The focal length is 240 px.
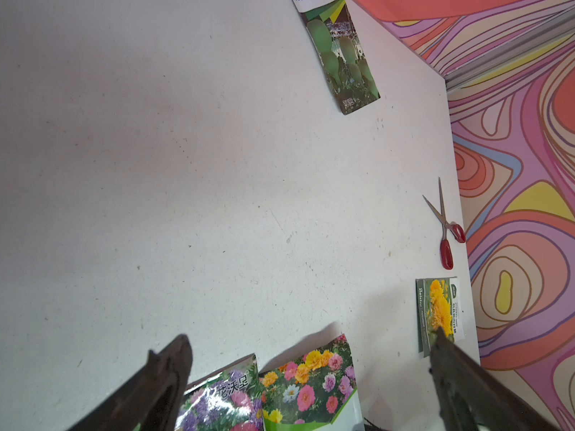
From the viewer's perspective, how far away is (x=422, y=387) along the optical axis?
1.202ft

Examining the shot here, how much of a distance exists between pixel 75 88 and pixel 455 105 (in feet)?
2.553

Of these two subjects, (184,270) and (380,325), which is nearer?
(184,270)

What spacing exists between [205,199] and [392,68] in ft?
1.363

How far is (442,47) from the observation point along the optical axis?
522 millimetres

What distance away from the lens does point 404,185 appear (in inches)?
15.86

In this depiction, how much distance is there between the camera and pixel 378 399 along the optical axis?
0.307m

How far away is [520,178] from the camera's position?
0.506m

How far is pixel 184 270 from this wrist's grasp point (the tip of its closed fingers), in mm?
135

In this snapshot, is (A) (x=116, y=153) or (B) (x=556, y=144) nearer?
(A) (x=116, y=153)

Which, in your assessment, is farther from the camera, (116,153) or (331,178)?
(331,178)

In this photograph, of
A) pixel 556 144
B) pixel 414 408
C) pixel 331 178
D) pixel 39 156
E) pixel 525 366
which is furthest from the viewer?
pixel 525 366

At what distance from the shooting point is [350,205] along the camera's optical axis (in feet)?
1.044

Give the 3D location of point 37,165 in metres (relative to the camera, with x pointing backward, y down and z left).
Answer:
(-0.159, -0.029, 0.151)

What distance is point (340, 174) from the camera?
31.2cm

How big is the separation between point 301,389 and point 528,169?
0.637m

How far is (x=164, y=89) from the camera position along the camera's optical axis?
0.668 feet

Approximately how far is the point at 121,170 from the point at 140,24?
0.112 metres

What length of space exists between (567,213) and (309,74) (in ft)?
1.915

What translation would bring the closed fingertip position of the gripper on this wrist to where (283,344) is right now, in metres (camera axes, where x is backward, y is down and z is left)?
(-0.145, 0.069, 0.011)

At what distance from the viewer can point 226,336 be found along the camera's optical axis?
0.211 m

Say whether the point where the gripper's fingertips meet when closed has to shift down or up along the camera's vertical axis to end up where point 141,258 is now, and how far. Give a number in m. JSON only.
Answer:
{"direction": "up", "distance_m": 0.021}

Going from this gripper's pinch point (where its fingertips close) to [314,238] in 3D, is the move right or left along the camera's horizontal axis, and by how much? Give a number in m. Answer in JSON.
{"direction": "right", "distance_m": 0.024}

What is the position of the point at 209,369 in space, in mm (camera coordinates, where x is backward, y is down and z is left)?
(-200, 115, 61)

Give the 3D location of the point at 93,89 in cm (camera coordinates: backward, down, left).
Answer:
(-17.8, -8.2, 13.4)

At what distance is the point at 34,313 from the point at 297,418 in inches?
8.56

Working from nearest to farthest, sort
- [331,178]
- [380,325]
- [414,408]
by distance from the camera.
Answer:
[331,178]
[380,325]
[414,408]
